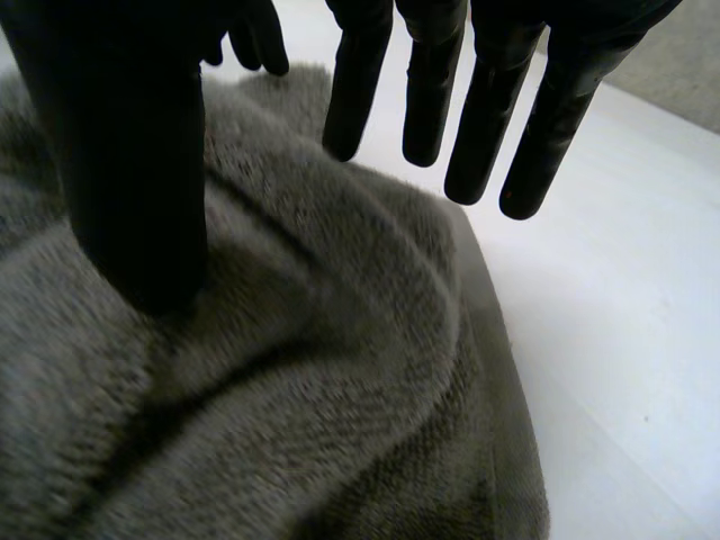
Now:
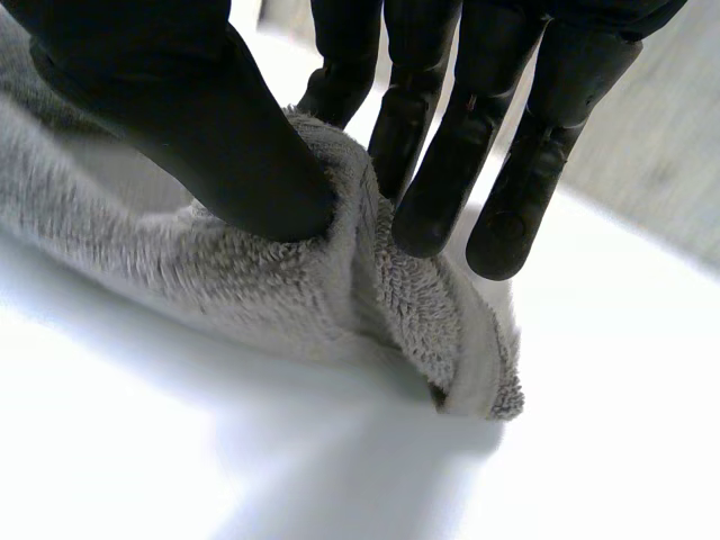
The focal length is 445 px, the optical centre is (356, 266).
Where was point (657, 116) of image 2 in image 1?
out of view
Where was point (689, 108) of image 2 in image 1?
out of view
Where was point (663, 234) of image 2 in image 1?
out of view
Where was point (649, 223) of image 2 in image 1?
out of view
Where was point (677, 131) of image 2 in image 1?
out of view
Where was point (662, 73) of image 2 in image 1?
out of view
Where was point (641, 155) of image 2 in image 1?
out of view
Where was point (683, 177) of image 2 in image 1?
out of view
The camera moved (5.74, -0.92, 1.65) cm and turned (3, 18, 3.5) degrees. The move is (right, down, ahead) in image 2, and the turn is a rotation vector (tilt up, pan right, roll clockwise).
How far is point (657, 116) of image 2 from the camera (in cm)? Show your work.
Same point in image 1: out of view, so can't triangulate
Depth ≈ 51.8 cm
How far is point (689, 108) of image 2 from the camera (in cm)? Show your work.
Same point in image 1: out of view, so can't triangulate
Depth ≈ 49.9 cm
